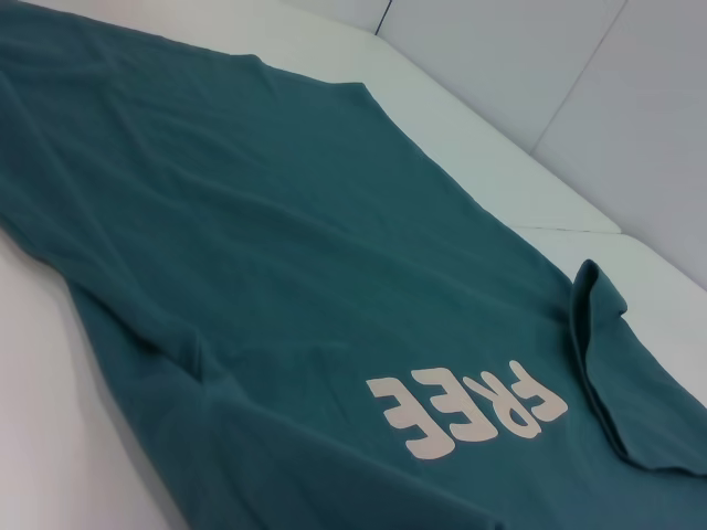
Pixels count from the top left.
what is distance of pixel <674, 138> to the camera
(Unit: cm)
85.6 cm
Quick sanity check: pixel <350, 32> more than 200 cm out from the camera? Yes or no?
No
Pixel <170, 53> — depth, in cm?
63.5 cm
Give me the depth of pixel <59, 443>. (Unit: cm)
25.1 cm
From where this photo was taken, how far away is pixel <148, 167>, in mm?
446 mm
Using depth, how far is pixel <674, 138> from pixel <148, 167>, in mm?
687 mm
